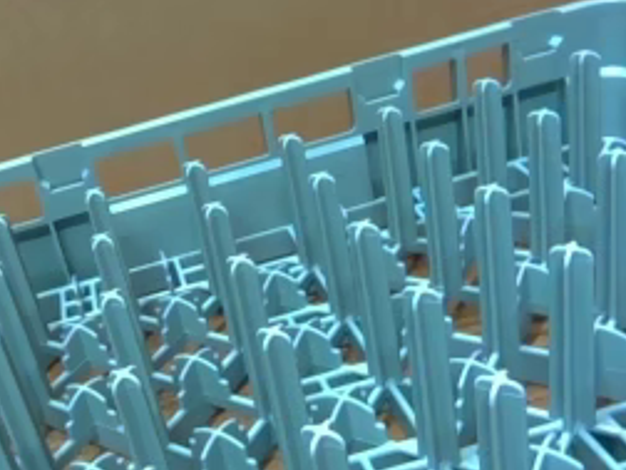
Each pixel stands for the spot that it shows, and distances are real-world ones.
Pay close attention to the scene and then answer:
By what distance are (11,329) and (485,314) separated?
0.216 meters

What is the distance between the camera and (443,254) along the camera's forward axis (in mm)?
433

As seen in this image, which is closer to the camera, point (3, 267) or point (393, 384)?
point (393, 384)

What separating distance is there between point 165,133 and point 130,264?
0.077 metres

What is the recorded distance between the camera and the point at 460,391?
0.334 m

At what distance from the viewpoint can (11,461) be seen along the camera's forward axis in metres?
0.261

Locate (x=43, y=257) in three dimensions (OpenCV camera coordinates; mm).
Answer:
(-156, 13, 451)

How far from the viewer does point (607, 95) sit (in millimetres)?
509

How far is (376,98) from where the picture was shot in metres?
0.477

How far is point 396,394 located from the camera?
1.180 ft

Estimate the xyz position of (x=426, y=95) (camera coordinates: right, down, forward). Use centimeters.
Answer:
(6.3, -8.3, 50.7)

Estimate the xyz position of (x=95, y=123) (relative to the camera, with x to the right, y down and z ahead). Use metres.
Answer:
(-0.161, -0.083, 0.581)

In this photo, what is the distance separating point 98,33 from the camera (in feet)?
1.815

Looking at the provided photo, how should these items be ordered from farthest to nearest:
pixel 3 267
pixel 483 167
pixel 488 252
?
pixel 483 167, pixel 3 267, pixel 488 252

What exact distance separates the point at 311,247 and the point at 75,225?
0.134 meters

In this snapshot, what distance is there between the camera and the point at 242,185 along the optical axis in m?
0.459

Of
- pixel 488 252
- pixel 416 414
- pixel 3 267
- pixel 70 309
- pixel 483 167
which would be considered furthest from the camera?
pixel 483 167

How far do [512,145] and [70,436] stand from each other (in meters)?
0.308

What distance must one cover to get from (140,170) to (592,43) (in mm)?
268

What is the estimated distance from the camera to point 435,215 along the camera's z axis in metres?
0.429

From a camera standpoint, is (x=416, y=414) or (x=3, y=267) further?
(x=3, y=267)

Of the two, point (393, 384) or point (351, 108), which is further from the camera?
point (351, 108)

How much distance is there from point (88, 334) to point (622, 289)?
0.251 metres
